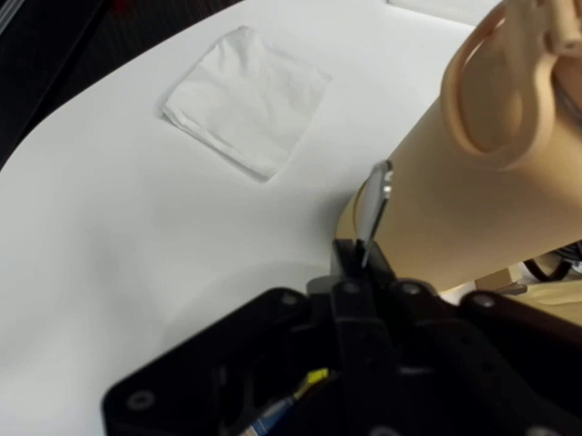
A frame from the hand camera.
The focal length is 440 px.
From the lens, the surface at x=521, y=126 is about 5.7 in away.
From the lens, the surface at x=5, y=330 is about 10.9 in away.
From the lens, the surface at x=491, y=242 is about 7.9 in away.
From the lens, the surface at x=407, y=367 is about 4.0 in away.
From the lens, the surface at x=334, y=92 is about 15.3 in away.
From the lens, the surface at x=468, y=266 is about 9.2 in away.
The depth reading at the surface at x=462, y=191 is 7.3 in.
